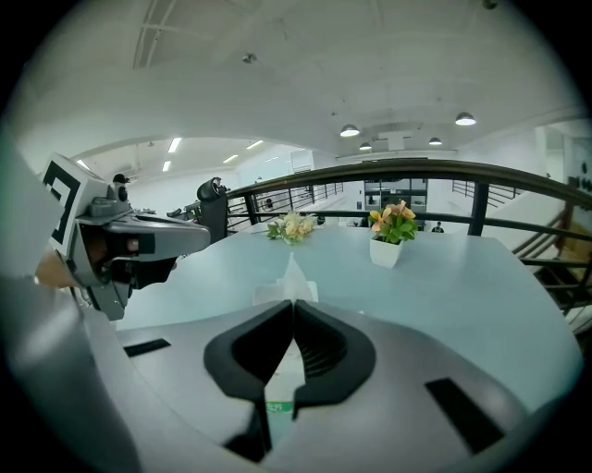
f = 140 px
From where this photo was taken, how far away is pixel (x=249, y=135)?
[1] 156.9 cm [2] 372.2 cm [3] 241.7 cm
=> [3]
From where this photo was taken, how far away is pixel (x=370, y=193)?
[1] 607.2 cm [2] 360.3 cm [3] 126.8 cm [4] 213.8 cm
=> [1]
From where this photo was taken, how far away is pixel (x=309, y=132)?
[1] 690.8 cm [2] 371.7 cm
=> [2]
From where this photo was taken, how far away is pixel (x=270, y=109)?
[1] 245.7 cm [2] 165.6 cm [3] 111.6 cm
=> [1]
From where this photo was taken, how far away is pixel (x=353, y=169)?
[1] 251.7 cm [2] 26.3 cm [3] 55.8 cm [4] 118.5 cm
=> [3]
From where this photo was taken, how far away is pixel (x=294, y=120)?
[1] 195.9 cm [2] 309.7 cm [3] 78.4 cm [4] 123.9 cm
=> [2]
